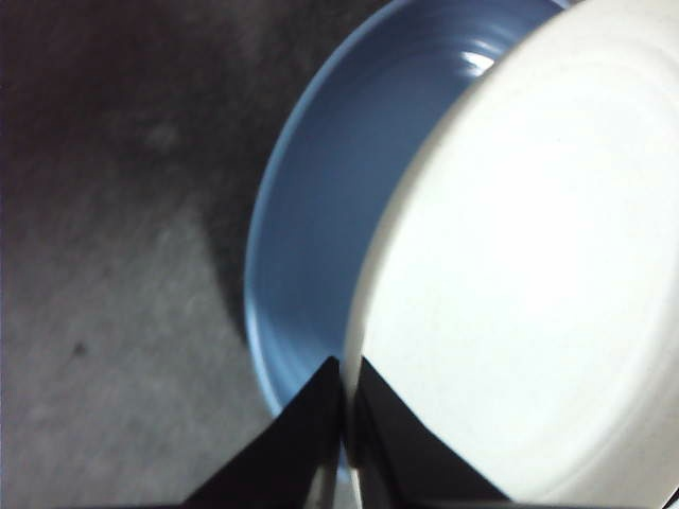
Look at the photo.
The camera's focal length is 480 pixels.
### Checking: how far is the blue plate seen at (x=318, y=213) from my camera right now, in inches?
6.8 inches.

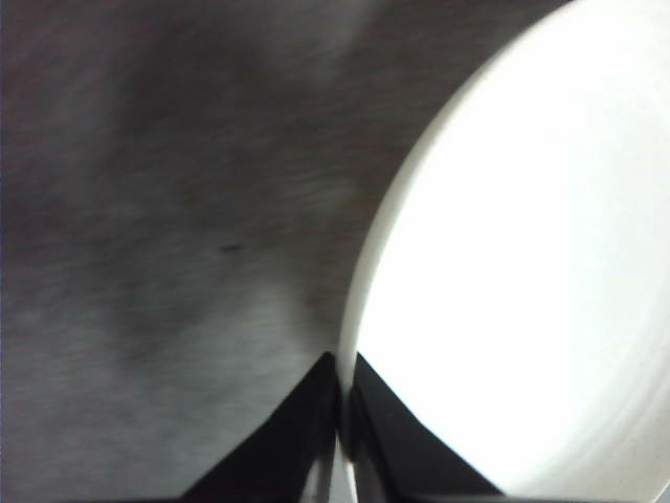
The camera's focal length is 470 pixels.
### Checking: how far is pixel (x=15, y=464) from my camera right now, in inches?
4.9 inches.

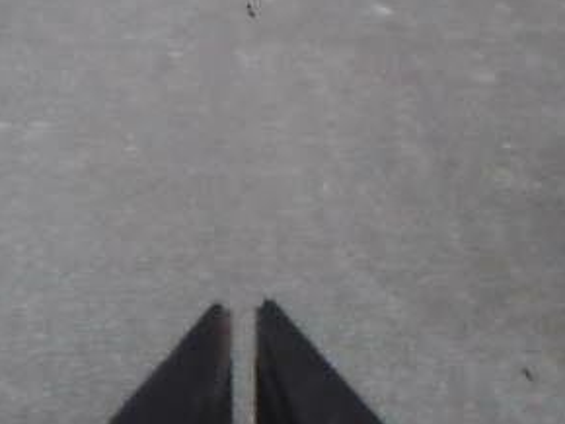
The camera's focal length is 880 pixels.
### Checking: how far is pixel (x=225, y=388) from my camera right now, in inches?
4.2 inches.

